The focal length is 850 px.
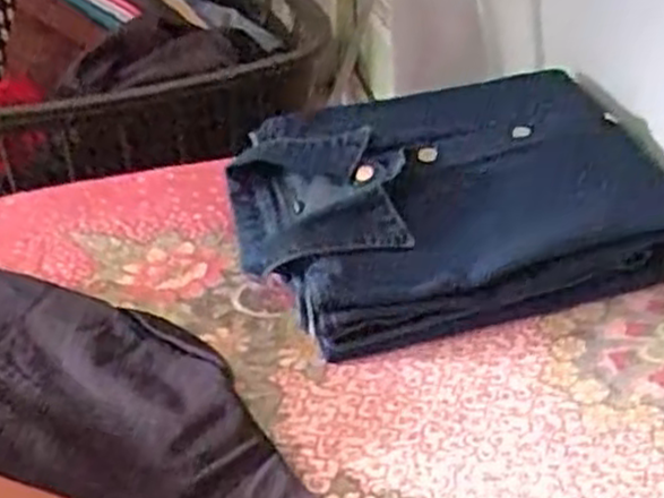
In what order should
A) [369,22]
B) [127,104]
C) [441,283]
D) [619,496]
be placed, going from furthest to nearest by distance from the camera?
[369,22] → [127,104] → [441,283] → [619,496]

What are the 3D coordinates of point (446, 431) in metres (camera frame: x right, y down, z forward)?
(0.088, 0.140, 0.653)

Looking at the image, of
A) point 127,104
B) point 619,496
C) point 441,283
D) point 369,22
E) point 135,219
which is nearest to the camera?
point 619,496

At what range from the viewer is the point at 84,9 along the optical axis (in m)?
1.229

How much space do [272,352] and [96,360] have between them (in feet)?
0.472

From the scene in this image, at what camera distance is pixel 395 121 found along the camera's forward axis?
2.648 feet

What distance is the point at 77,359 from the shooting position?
0.687 meters

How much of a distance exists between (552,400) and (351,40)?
1.042 metres

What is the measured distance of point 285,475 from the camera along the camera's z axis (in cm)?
61.0

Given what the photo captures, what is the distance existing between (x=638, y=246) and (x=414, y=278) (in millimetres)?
194

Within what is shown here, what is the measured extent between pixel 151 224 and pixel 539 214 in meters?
0.378

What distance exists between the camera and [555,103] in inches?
32.37

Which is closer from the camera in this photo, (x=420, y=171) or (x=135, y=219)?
(x=420, y=171)

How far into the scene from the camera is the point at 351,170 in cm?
79.7

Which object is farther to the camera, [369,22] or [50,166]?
[369,22]

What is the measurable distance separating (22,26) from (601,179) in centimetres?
90.2

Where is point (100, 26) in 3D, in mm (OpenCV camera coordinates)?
(-325, -312, 1211)

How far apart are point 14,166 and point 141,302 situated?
347 millimetres

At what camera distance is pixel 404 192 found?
0.760 m

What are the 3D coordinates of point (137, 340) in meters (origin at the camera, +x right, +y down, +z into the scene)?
(-0.160, 0.075, 0.710)

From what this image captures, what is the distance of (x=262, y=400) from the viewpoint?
27.37 inches

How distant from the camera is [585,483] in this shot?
1.978 ft

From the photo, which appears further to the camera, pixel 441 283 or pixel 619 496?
pixel 441 283
